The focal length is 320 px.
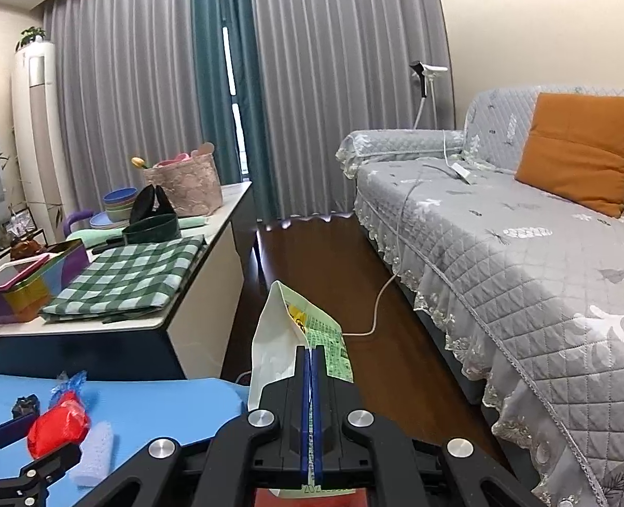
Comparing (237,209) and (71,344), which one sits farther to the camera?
(237,209)

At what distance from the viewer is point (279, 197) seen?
2.21 m

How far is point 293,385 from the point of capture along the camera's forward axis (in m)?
0.10

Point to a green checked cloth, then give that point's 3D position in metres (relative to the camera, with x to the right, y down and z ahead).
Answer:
(127, 275), at (-0.332, 0.035, 0.506)

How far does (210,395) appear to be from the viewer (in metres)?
0.38

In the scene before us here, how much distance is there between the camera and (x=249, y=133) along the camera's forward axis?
2.00 meters

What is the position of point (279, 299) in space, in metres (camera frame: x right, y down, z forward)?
(-0.015, 0.021, 0.144)

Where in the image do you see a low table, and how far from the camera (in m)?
(142, 326), 0.375 m

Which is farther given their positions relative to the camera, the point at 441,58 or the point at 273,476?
the point at 441,58

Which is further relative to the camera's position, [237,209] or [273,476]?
[237,209]

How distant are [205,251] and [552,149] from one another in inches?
43.52

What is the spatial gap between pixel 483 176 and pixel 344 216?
3.974ft

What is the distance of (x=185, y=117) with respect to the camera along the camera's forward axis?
1.92 m

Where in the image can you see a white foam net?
(94, 452)

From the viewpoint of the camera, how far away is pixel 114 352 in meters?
0.39

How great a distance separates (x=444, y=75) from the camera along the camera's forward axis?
6.153ft

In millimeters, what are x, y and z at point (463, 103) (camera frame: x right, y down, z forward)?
(1028, -1045, 1835)

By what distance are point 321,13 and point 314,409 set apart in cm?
238.3

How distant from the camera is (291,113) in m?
2.00

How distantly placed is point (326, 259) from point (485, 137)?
3.473 ft

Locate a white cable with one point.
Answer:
[375, 313]

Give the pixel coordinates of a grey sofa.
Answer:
(568, 275)
